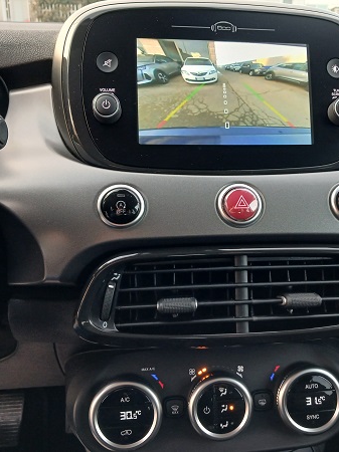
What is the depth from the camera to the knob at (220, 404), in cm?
44.6
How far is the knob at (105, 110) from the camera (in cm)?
38.8
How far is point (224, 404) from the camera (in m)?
0.43
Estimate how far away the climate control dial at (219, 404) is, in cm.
44.6
